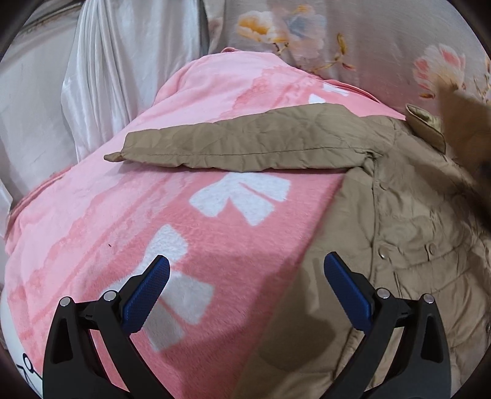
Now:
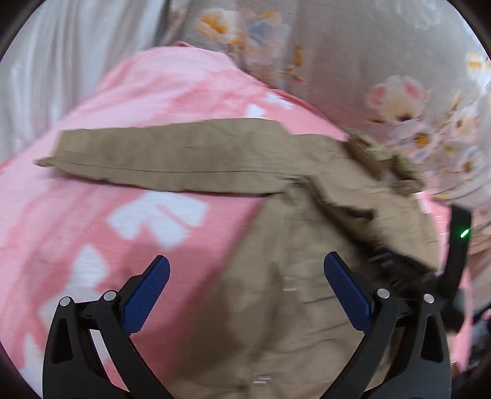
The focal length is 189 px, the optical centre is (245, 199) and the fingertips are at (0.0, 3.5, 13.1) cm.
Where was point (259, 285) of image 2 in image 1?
[352, 251]
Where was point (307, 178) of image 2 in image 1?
[379, 152]
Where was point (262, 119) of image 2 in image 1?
[325, 103]
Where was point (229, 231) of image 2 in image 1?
[316, 203]
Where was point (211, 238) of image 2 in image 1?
[299, 210]
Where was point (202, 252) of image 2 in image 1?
[291, 224]
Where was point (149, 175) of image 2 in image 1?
[229, 157]
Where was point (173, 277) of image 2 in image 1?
[263, 250]
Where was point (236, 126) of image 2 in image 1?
[303, 111]
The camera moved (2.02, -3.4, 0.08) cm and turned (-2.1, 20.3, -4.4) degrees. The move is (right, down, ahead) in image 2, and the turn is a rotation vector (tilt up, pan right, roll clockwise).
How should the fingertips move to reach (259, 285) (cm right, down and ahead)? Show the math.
In image 1: (352, 251)
Lens distortion: large, but it has little effect on this depth
With the camera's turn undone = (352, 251) rotated by (2.1, -20.3, 4.4) degrees = (272, 243)
Disparity in y = 243 - 285 = -42 px
Pixels from centre = 243 - 199 = 44 px
Depth = (focal length * move down - pixels from centre * move ahead) / disparity = (189 * (-3.4) - 44 * 0.08) / (-42) = (-642.6 - 3.52) / (-42) = -646.12 / (-42) = 15.4 cm
Right of the camera ~ 1.2 cm
Down from the camera ~ 7.6 cm
From the fingertips = (right, down, depth) - fingertips = (1.2, 7.6, 15.4) - (0.0, 3.5, 13.1) = (1.2, 4.1, 2.3) cm
Between the fingers? no
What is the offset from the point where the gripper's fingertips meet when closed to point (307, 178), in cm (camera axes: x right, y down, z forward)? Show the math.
In image 1: (379, 152)
Lens distortion: too large to triangulate
Estimated depth ~ 26.0 cm
Right of the camera ~ 8.9 cm
Down from the camera ~ -3.0 cm
From the fingertips = (right, down, depth) - fingertips = (8.9, -3.0, 26.0) - (0.0, 3.5, 13.1) = (8.9, -6.5, 12.9) cm
Between the fingers? no
